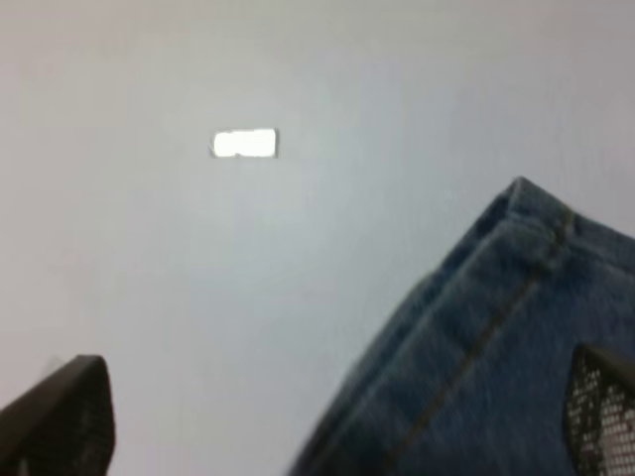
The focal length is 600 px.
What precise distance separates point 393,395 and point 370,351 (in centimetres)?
1.7

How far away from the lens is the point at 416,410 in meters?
0.212

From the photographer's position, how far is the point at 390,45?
222mm

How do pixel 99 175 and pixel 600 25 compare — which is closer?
pixel 600 25

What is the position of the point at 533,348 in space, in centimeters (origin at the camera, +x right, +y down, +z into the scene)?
(7.0, 3.7, 20.1)

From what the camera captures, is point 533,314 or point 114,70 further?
point 114,70

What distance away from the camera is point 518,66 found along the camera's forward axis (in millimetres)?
207

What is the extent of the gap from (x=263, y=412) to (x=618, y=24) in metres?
0.184

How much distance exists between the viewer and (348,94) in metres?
0.228

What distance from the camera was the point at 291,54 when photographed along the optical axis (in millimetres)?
237

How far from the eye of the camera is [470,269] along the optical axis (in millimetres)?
210

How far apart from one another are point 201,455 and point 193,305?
58 millimetres

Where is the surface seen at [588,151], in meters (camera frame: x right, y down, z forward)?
(0.087, -0.028, 0.198)

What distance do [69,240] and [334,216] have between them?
0.394 feet

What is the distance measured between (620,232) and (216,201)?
0.481ft

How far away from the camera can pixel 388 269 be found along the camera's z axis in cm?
21.9

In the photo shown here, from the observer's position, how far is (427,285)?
0.215m

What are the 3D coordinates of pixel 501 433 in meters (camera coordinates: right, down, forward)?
(0.060, 0.065, 0.202)

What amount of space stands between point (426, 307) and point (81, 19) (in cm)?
19.7

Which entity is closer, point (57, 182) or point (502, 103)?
point (502, 103)

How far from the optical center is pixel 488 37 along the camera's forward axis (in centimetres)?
21.2
